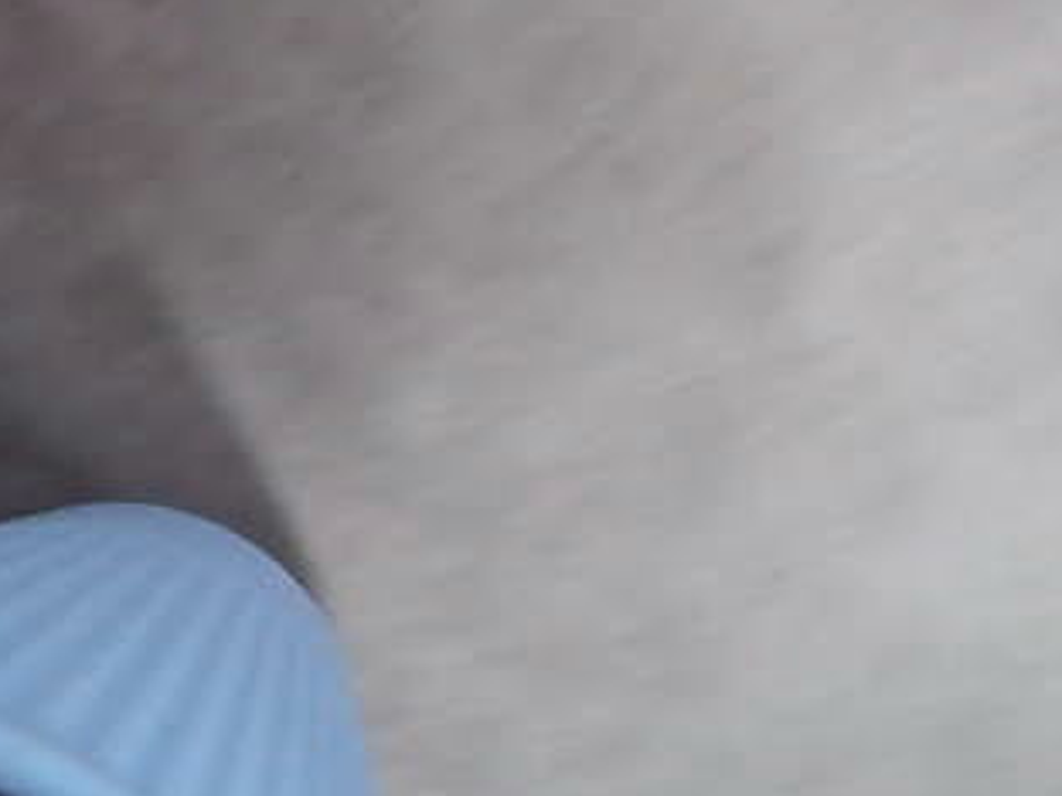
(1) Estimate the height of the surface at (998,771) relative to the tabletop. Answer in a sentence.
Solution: The surface at (998,771) is 0 mm above the tabletop.
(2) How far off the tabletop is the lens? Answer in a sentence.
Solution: The camera is 199 mm above the tabletop.
